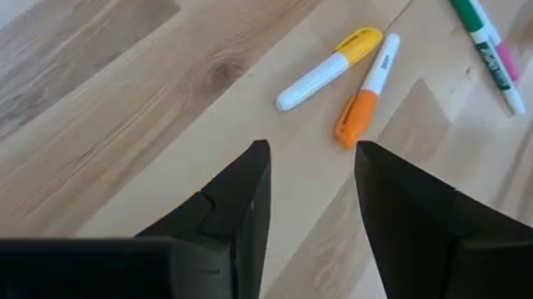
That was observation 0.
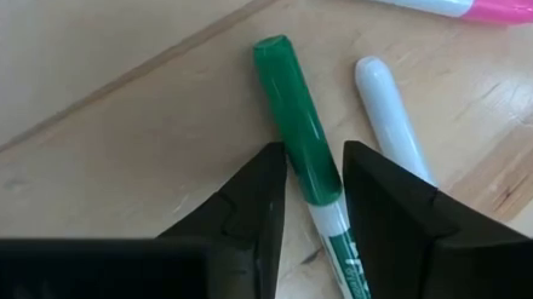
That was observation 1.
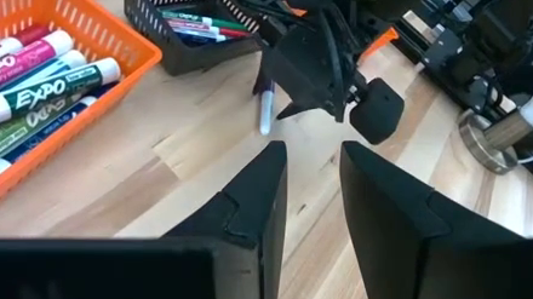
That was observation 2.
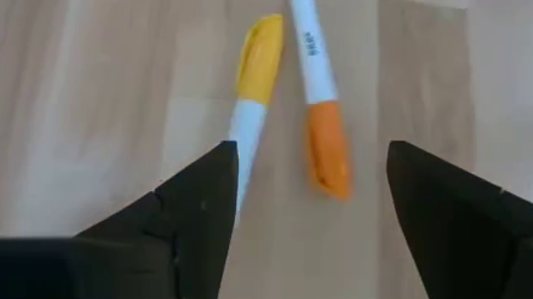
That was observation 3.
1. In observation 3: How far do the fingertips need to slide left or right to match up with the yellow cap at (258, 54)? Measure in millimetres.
19 millimetres to the left
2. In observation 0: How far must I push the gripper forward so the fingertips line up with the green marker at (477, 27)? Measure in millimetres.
214 millimetres
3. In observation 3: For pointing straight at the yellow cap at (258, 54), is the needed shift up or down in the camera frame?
up
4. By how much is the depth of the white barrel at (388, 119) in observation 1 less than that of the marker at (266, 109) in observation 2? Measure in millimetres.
278 millimetres
